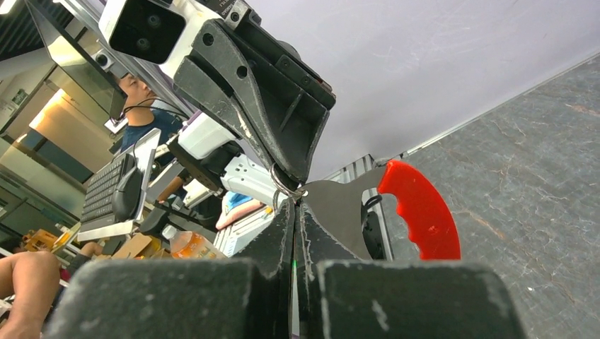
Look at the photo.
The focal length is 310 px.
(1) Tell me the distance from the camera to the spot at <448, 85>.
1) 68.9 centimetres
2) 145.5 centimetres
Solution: 1
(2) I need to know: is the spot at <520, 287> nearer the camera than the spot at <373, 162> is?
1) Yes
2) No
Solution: 1
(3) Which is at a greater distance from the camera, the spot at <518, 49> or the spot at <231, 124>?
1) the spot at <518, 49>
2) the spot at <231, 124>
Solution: 1
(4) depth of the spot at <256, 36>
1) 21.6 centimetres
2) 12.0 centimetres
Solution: 1
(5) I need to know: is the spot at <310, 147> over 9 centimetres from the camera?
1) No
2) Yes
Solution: 2
